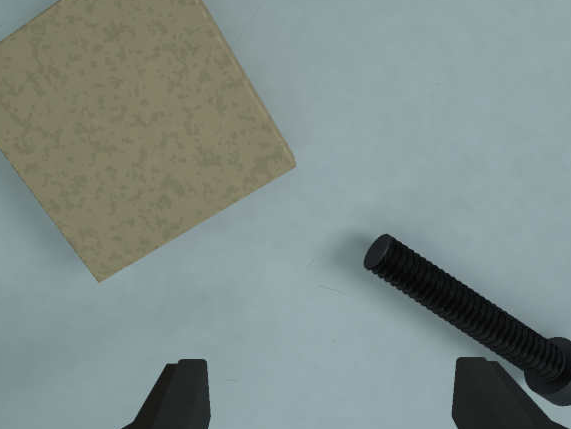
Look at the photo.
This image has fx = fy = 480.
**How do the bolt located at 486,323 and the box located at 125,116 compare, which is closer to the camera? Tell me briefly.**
Pretty sure it's the box.

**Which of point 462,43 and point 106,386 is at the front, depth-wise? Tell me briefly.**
Point 462,43 is nearer the lens.

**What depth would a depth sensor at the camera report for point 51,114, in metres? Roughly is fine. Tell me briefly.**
Point 51,114 sits about 0.15 metres away.

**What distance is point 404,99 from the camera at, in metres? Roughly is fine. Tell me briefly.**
Point 404,99 sits about 0.18 metres away.

